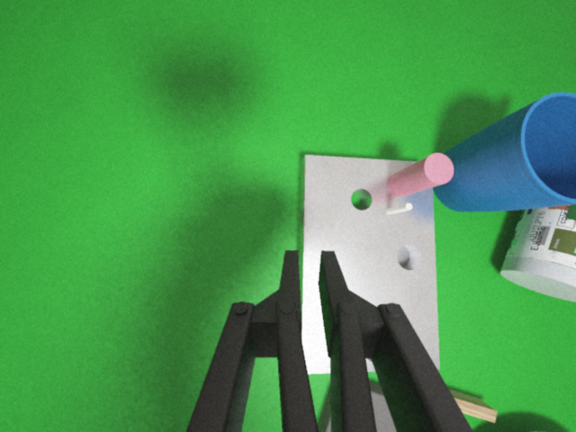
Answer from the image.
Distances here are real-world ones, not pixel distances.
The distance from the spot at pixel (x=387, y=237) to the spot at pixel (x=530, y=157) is 164 mm.
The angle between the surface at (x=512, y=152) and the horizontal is 90 degrees.
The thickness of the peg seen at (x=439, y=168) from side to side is 25 mm.
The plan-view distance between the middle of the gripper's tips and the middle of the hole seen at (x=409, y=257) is 123 mm.
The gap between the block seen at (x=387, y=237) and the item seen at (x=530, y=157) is 15 mm.
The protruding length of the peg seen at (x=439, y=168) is 57 mm.
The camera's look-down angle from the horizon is 81 degrees.
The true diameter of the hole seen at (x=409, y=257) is 25 mm.
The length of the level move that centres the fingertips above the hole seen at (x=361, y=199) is 93 mm.
